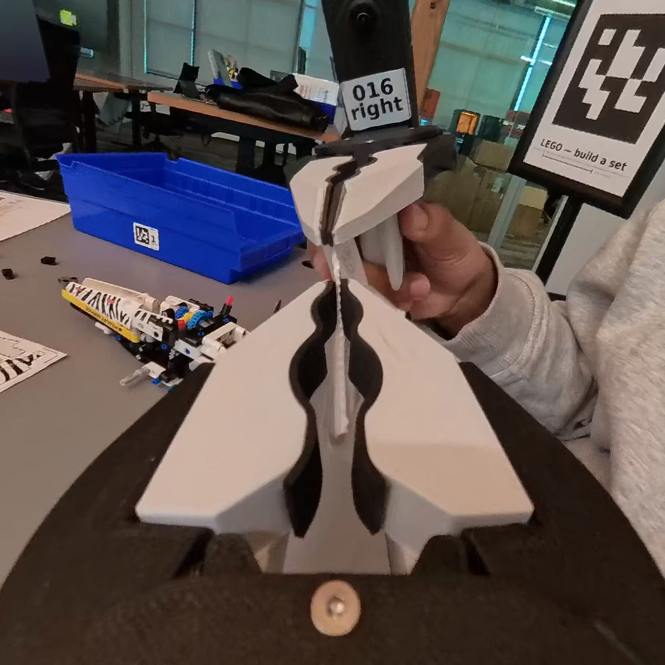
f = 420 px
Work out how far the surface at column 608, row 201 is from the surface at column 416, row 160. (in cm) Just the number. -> 57.5
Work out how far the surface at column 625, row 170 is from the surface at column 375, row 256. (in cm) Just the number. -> 55.9
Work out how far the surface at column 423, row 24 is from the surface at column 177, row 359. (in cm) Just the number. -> 287.8
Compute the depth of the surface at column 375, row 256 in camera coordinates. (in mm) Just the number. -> 225
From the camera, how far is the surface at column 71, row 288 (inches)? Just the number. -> 15.2
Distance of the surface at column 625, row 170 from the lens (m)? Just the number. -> 0.577
